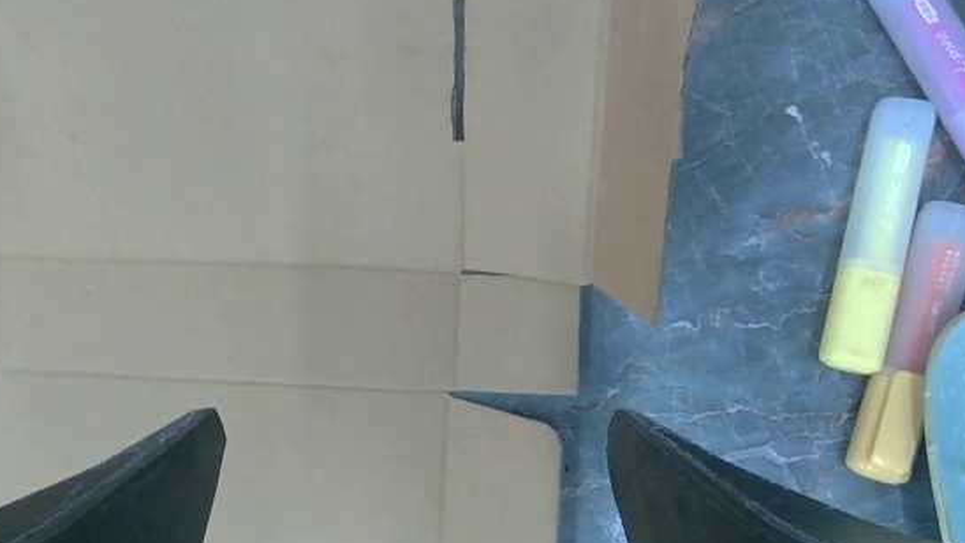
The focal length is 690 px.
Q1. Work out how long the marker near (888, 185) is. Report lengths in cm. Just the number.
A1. 11.8

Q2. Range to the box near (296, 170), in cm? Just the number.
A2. 35.5

